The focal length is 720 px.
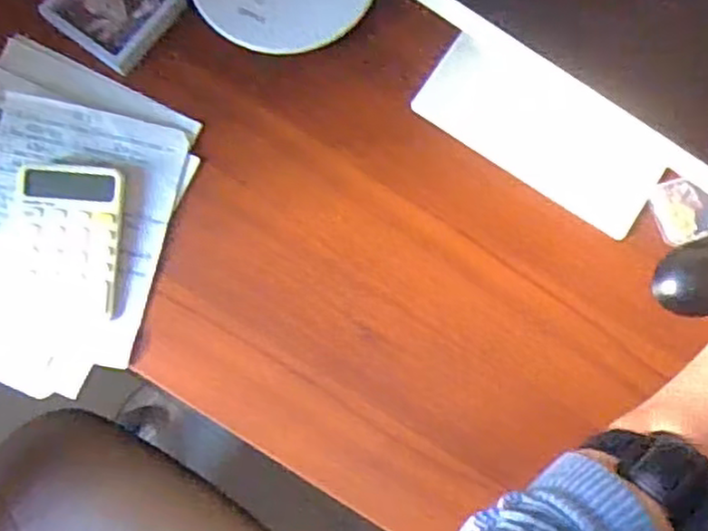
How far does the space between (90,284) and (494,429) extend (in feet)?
1.165

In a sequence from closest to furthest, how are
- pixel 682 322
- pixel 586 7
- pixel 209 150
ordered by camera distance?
1. pixel 586 7
2. pixel 682 322
3. pixel 209 150

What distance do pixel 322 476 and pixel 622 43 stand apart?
40.2 cm

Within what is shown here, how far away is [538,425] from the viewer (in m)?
0.579

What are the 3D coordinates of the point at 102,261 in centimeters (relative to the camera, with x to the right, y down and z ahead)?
(-20.7, -0.3, 61.3)

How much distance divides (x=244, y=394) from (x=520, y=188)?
11.46 inches

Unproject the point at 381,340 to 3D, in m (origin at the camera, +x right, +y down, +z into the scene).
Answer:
(0.023, 0.063, 0.605)

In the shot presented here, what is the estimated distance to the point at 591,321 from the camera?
58.8 cm

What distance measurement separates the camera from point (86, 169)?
2.033 ft

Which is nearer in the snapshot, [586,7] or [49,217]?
[586,7]

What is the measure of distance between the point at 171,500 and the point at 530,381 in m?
0.510

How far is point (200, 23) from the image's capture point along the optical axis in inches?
25.59

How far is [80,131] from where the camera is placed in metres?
0.636

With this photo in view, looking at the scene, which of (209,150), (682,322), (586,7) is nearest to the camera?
(586,7)

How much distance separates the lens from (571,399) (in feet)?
1.891

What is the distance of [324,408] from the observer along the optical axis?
593 millimetres

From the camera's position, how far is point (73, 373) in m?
0.610

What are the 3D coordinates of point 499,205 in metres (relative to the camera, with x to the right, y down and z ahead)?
(0.127, -0.052, 0.613)

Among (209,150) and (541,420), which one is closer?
(541,420)

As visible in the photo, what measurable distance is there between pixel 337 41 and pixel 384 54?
4.4 centimetres

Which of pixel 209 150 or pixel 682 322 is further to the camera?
pixel 209 150

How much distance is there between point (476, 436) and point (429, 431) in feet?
0.129

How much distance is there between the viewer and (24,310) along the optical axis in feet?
2.011
